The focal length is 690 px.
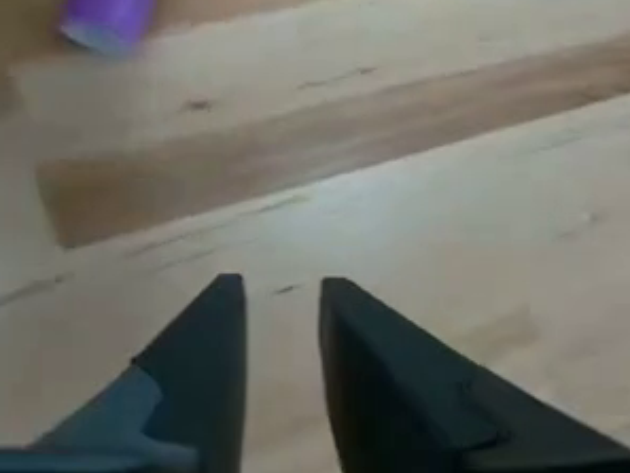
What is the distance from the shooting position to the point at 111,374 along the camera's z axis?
15.9 centimetres

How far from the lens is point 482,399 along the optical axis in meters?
0.071

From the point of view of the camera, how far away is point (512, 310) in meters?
0.196

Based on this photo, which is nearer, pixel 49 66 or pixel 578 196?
pixel 49 66

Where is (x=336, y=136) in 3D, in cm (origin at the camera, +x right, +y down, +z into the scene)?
(0.5, -2.6, 17.7)

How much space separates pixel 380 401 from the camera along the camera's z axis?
0.079 meters

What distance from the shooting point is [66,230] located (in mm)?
154

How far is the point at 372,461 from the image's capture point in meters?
0.083

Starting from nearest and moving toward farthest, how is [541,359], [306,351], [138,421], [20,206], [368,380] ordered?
[138,421]
[368,380]
[20,206]
[306,351]
[541,359]

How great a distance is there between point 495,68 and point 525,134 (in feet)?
0.065

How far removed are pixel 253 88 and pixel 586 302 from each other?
0.111 metres

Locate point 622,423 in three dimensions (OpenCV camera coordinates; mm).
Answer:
(86, 52, 209)

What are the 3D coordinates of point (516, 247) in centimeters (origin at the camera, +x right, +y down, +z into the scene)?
(5.4, 0.3, 19.6)

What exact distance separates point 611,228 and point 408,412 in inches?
6.09

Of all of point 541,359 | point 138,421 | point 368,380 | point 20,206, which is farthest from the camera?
point 541,359

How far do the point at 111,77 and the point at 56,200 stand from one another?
0.032 meters

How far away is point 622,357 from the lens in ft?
0.684

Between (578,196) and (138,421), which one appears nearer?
(138,421)

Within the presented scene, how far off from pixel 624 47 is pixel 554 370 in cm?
9.4

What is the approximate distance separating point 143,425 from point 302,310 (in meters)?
0.116

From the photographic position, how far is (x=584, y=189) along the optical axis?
0.203m

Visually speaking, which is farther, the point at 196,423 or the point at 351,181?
the point at 351,181

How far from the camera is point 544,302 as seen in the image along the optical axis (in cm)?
19.9
